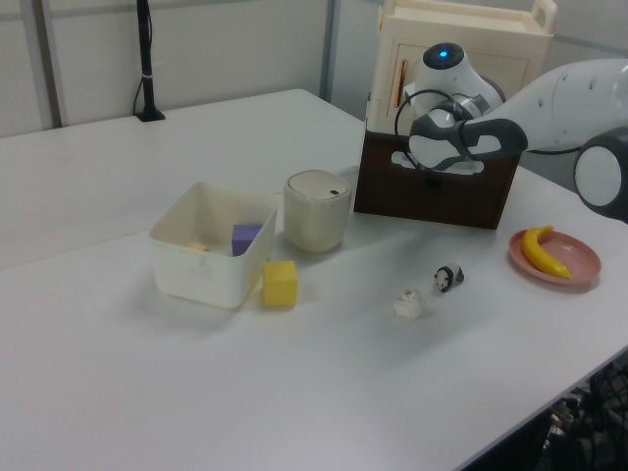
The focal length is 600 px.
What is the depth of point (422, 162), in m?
1.03
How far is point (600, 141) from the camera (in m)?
0.67
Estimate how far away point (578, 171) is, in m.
0.70
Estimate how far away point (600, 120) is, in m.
0.73
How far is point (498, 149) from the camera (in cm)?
87.7
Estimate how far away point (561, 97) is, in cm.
77.2
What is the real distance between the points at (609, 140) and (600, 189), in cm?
5.5
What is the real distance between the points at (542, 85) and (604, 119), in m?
0.12
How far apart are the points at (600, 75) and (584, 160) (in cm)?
12.5
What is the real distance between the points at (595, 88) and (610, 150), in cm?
11.5
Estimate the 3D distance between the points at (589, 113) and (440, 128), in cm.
27.2
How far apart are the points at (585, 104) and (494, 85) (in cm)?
30.3
